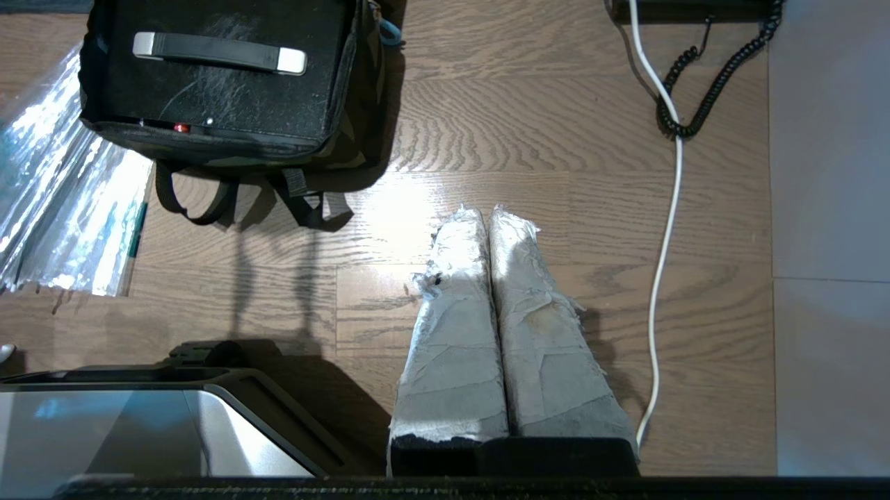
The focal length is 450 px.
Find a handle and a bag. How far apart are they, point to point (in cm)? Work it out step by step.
Handle: at (156, 46), depth ≈ 49.7 cm
Bag: at (233, 84), depth ≈ 50.2 cm
Offset in the image plane ≈ 9.4 cm
Depth offset = 50.2 - 49.7 = 0.5 cm
Distance = √(offset in the image plane² + depth offset²) = √(9.4² + 0.5²) = 9.4 cm
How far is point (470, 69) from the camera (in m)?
0.65
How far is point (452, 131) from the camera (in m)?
0.65
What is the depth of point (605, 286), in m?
0.63
